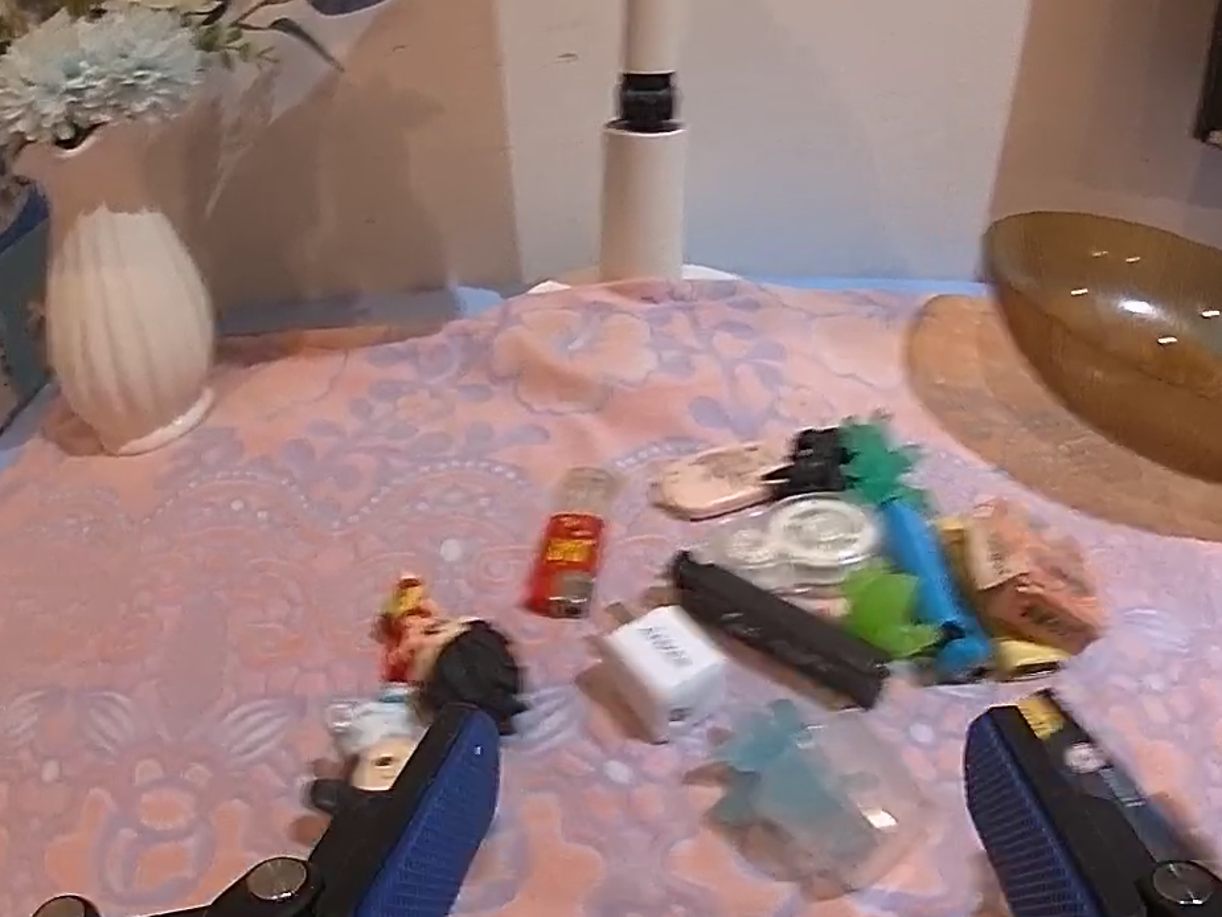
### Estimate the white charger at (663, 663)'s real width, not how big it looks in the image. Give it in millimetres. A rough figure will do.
32

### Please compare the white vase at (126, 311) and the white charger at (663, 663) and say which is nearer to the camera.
white charger

